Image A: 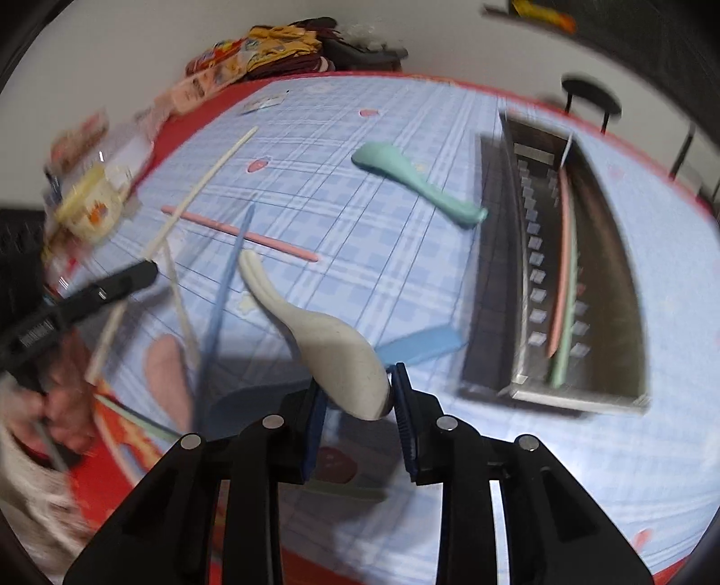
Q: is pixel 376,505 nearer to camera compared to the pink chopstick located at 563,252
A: yep
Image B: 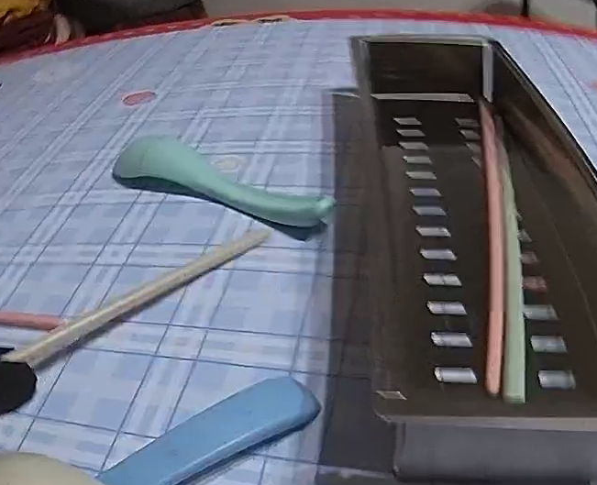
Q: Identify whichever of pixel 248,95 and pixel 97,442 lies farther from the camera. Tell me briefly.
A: pixel 248,95
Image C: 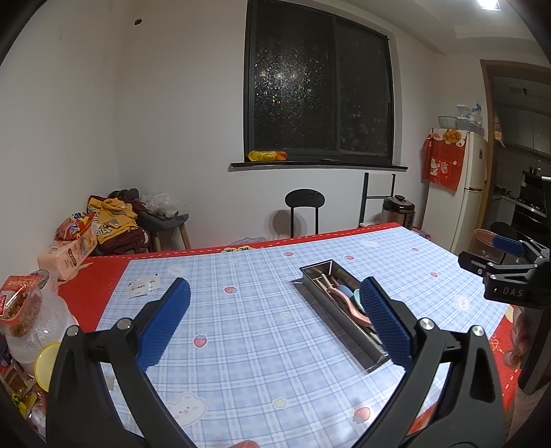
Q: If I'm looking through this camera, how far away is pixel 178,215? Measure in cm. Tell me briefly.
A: About 104.7 centimetres.
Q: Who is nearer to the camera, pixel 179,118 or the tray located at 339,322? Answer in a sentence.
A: The nearer one is the tray located at 339,322.
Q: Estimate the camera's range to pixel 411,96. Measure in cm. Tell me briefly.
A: Close to 145.4 centimetres.
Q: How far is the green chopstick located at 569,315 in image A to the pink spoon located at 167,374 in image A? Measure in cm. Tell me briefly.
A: Looks like 26.1 centimetres.
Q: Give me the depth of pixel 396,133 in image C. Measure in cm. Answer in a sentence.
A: The camera is 165.3 centimetres from pixel 396,133 in image C.
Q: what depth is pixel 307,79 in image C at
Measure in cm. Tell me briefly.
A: Around 133.4 centimetres.
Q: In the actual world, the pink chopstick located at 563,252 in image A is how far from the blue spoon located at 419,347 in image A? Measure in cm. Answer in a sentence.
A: The distance is about 13.9 centimetres.
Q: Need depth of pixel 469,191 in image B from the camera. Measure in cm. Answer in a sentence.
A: That's 27.0 centimetres.
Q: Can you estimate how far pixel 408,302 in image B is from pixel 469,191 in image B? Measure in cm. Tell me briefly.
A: Straight line: 8.7 centimetres.
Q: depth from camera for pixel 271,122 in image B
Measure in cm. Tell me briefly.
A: 34.7 centimetres or so.
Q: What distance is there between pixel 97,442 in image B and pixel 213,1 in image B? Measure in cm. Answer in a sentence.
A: I get 127.1 centimetres.
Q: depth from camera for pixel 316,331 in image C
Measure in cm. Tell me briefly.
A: Approximately 34.9 centimetres.
